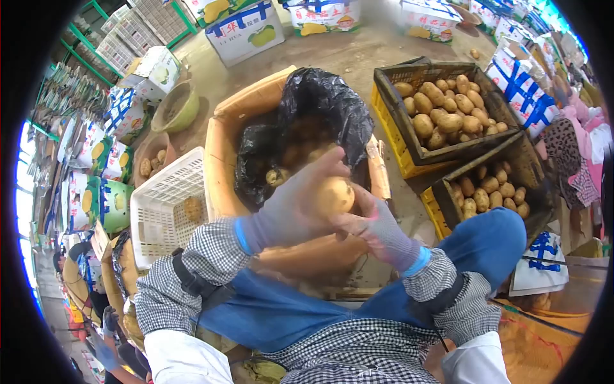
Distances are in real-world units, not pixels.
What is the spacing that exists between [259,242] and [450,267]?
277 mm

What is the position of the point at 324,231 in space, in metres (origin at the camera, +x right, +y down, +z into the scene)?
(0.007, 0.051, 0.252)

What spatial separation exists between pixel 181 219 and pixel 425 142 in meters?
1.220

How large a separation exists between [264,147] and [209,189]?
232 mm

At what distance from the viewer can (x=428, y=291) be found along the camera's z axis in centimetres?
22.2

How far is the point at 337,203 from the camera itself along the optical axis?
24.4 centimetres

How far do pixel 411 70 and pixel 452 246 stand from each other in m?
0.715

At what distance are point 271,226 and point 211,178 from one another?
1.053ft

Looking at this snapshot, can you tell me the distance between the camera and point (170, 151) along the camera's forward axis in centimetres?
83.7

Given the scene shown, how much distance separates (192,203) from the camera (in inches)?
31.00

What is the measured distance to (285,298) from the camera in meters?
0.386

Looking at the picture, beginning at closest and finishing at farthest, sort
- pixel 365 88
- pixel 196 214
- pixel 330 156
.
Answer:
pixel 330 156
pixel 196 214
pixel 365 88

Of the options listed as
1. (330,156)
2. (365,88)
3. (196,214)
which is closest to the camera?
(330,156)

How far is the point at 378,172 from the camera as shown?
0.392 meters

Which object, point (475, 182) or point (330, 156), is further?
point (475, 182)

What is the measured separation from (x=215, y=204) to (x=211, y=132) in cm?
22.8

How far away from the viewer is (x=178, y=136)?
1018mm

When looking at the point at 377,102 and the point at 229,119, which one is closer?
the point at 229,119

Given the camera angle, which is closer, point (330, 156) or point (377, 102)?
point (330, 156)

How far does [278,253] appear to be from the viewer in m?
0.383

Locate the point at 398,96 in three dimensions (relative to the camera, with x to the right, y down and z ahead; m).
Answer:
(0.282, -0.336, 0.597)

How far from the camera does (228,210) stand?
1.525 feet

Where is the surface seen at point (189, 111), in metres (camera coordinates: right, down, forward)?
(-0.758, -0.471, 0.898)
